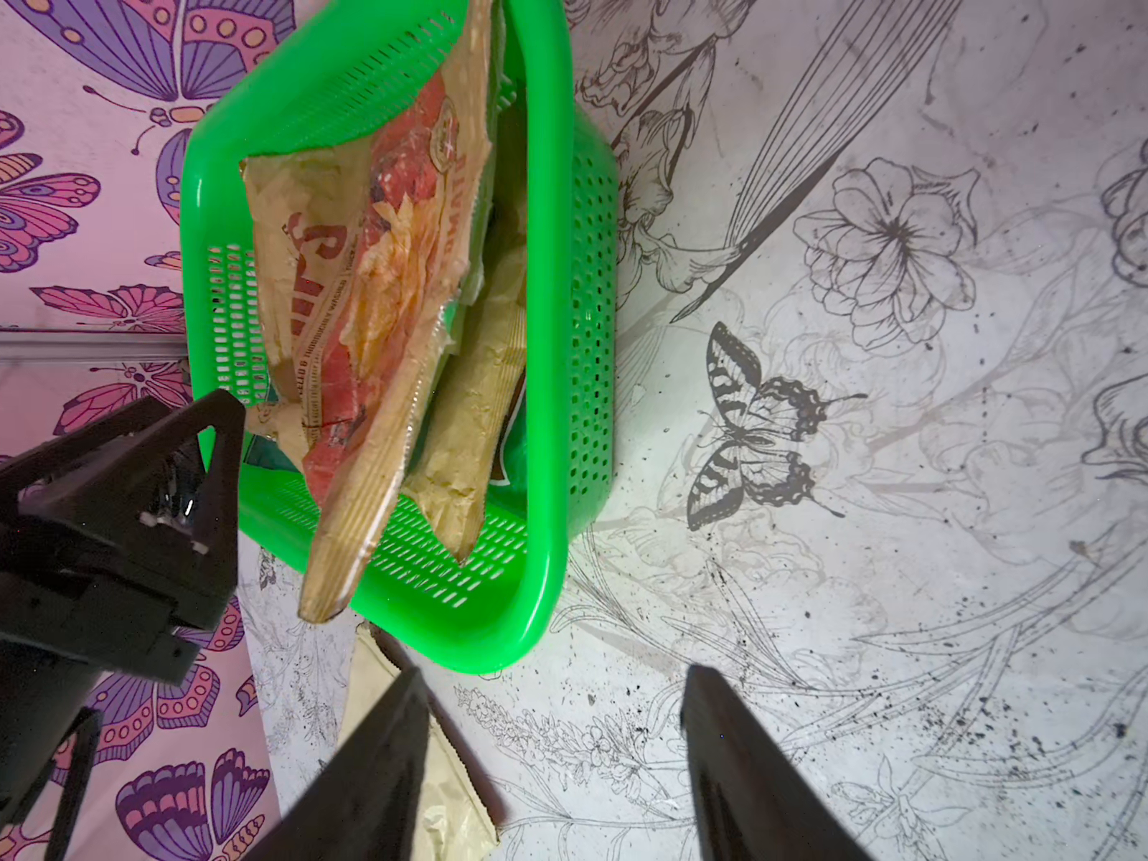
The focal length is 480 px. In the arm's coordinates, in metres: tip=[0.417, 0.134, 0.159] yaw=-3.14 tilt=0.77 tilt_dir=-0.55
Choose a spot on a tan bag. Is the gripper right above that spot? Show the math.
Tan bag: at (478, 389)
Spot straight below the gripper: (779, 524)
Gap right in the image ≈ -0.127 m
Gap up in the image ≈ 0.052 m
Image right, in the arm's axes = (cos(yaw), sin(yaw)) = (cos(-3.14), sin(-3.14)) = (-1.000, -0.002)
Image up, in the arm's axes = (-sin(yaw), cos(yaw)) = (0.002, -1.000)
Move = gap right × image right + gap up × image up = -0.127 × (-1.000, -0.002) + 0.052 × (0.002, -1.000) = (0.127, -0.052) m
Goal = tip + move = (0.417, 0.134) + (0.127, -0.052) = (0.544, 0.082) m
Length of the move = √(0.127² + (-0.052)²) = 0.137 m
Lined up (within 0.02 m)? 0.137 ≥ 0.02, so no
